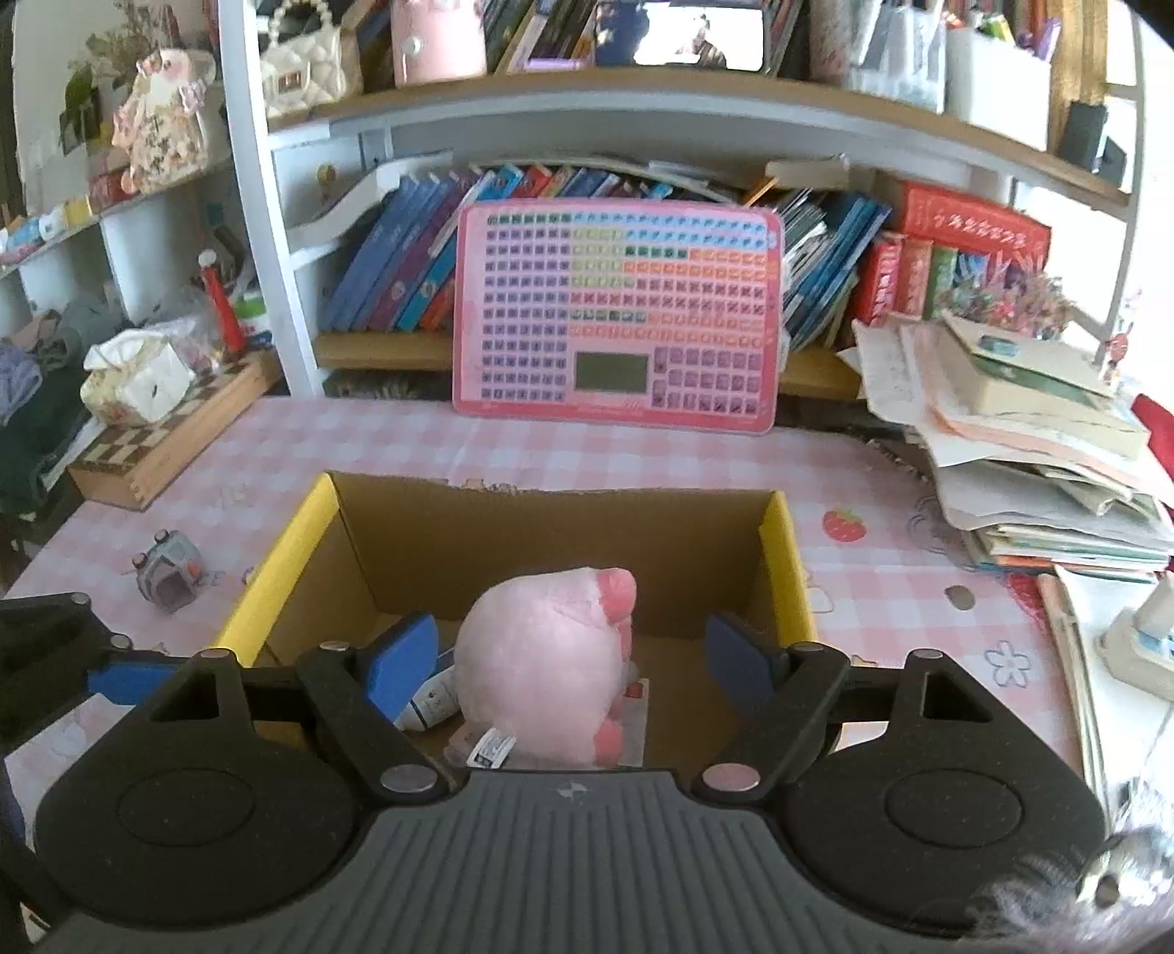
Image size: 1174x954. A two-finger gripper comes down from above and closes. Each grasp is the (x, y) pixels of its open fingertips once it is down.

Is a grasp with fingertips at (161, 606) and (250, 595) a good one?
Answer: No

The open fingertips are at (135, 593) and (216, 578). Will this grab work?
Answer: Yes

